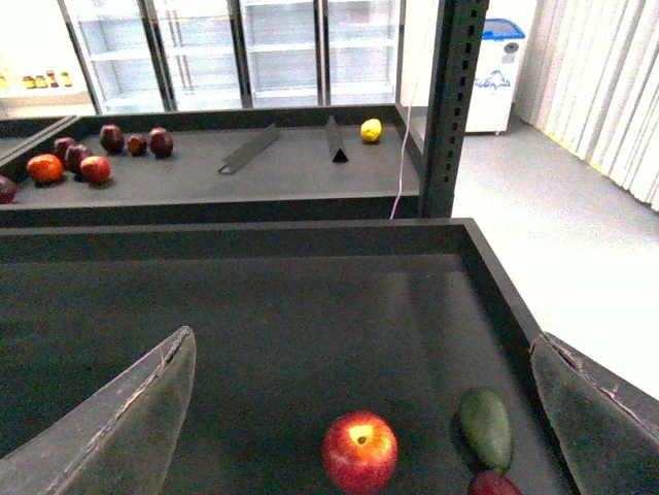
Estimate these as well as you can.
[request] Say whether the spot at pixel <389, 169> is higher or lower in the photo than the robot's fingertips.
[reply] higher
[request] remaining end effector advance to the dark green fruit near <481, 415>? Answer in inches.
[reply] 9.5
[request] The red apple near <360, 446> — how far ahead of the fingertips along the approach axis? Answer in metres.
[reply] 0.192
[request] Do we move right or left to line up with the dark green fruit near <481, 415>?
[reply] right
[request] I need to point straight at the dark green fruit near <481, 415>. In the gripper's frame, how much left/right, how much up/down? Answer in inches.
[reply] right: 6.6 / down: 13.0
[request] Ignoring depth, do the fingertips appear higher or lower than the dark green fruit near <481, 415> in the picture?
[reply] higher
